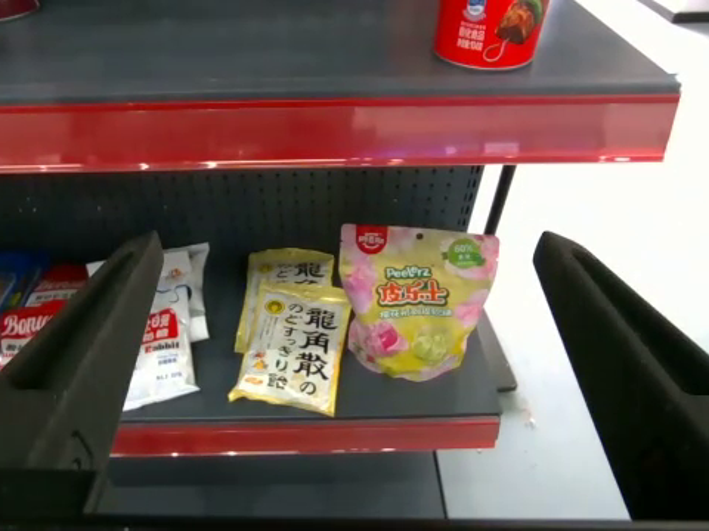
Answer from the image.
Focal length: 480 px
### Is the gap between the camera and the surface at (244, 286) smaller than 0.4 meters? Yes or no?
No

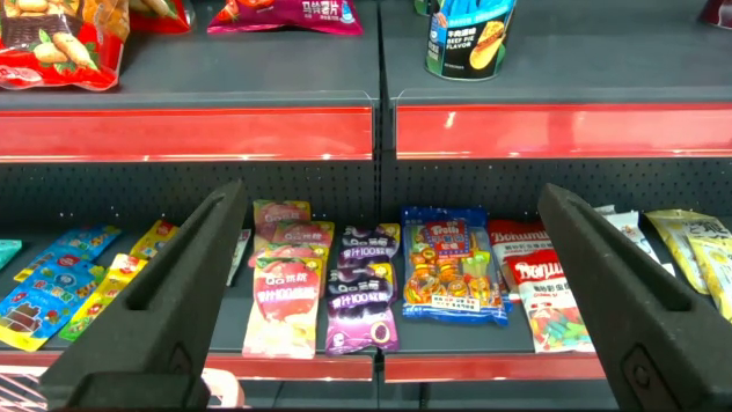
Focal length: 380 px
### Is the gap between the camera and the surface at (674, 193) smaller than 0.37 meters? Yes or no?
No

